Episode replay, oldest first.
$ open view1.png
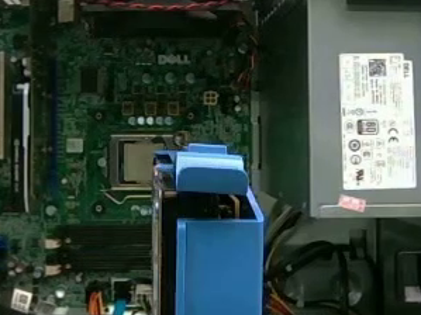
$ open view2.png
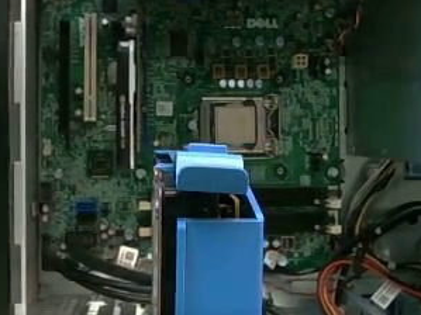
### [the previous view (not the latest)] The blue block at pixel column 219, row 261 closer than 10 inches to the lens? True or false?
True.

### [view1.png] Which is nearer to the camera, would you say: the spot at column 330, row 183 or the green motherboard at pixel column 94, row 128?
spot at column 330, row 183

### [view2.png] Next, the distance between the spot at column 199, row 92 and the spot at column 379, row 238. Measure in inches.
7.6

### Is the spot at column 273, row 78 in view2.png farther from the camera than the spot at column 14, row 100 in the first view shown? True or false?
True.

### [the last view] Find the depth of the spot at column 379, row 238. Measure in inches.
18.9

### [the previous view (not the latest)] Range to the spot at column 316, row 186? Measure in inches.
12.7

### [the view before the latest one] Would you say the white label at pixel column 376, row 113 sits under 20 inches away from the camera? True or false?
True.

